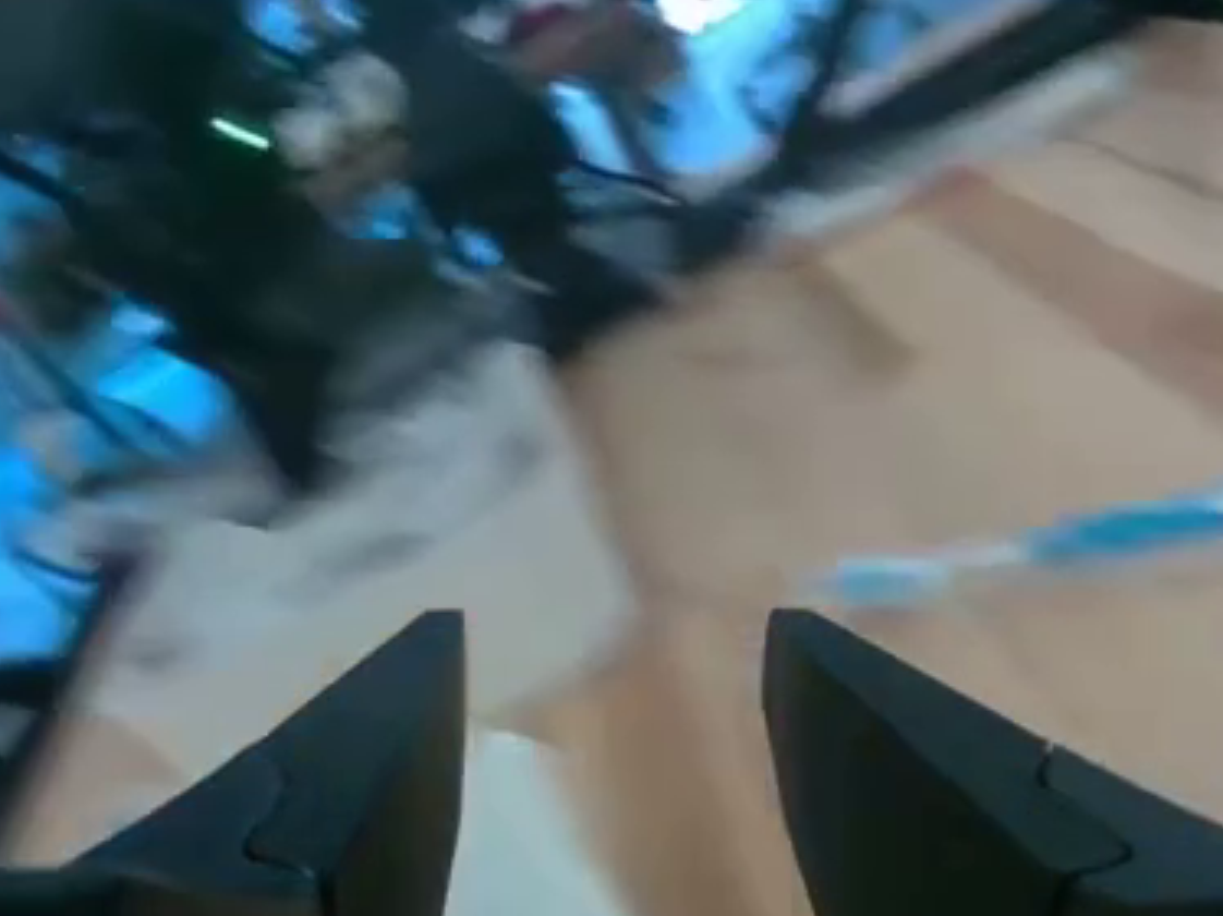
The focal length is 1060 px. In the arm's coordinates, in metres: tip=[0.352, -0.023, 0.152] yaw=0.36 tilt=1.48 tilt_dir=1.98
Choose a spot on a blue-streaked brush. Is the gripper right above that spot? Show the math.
Blue-streaked brush: pixel (1185, 511)
Going straight down, the gripper lands: below the image
Error right in the image ≈ 0.112 m
Error up in the image ≈ 0.179 m
Image right, in the arm's axes = (cos(yaw), sin(yaw)) = (cos(0.36), sin(0.36)) = (0.936, 0.352)
Image up, in the arm's axes = (-sin(yaw), cos(yaw)) = (-0.352, 0.936)
Move = error right · image right + error up · image up = 0.112 · (0.936, 0.352) + 0.179 · (-0.352, 0.936) = (0.042, 0.207) m
Goal = tip + move = (0.352, -0.023) + (0.042, 0.207) = (0.394, 0.184) m
Length of the move = √(0.042² + 0.207²) = 0.211 m
Lined up (within 0.02 m)? 0.211 ≥ 0.02, so no
